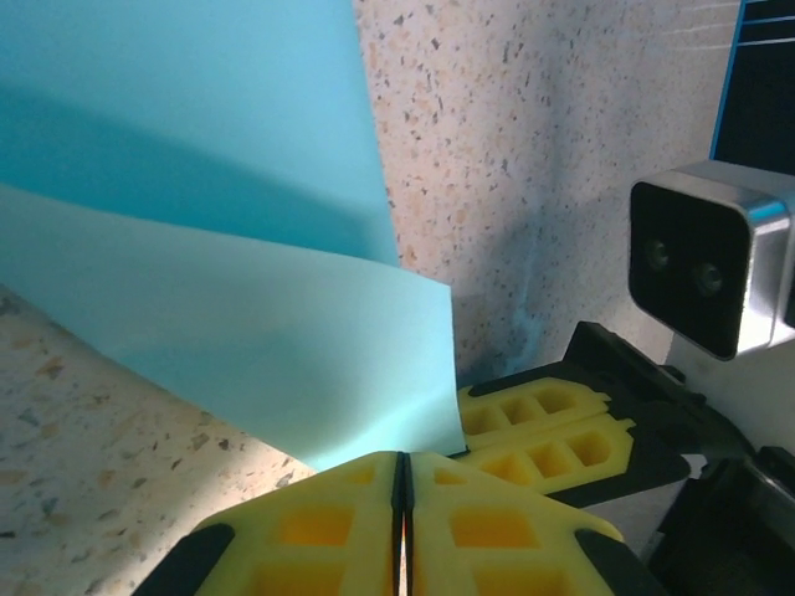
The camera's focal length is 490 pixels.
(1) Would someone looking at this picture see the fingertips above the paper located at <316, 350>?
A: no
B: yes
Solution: A
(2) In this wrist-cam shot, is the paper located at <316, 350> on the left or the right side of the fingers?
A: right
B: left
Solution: B
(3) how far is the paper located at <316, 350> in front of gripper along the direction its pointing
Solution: 1.2 cm
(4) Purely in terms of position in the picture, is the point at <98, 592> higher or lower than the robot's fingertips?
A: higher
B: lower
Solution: B
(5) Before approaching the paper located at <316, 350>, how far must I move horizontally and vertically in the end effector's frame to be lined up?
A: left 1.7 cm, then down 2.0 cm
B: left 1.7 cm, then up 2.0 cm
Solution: B
